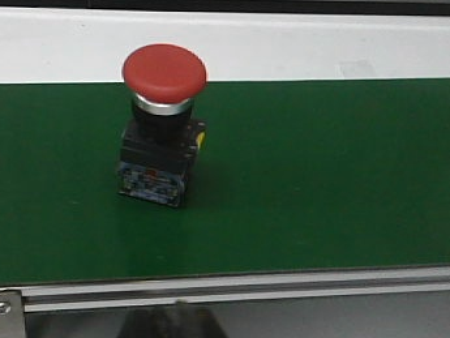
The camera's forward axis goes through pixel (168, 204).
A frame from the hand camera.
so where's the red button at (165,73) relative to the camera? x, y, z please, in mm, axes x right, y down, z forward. (-1, -56, 275)
